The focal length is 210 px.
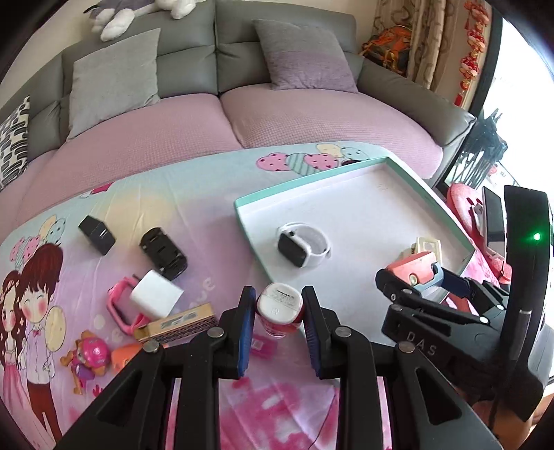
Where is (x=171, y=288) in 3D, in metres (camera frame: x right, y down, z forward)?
(-0.103, 0.050, 0.188)

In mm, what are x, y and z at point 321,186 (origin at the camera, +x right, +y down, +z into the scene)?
(67, -77, 304)

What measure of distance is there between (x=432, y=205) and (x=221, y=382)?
0.385 m

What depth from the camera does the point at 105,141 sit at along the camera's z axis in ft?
1.310

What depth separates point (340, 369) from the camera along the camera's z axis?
2.55 inches

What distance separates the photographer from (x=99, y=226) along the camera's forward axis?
0.666 ft

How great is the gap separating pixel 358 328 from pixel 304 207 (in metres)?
0.168

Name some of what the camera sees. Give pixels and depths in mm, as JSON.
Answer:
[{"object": "red tube", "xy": [280, 307], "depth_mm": 101}]

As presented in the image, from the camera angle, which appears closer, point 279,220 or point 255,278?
point 255,278

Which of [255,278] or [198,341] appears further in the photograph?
[255,278]

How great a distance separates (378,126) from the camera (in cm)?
52.8

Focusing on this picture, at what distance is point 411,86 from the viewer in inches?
26.43

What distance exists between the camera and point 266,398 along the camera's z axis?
15.4 centimetres

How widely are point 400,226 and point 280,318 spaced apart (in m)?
0.260

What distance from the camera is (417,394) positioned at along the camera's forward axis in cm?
4.1

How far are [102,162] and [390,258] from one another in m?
0.597

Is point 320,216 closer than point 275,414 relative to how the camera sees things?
No

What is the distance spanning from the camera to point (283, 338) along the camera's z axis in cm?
19.0
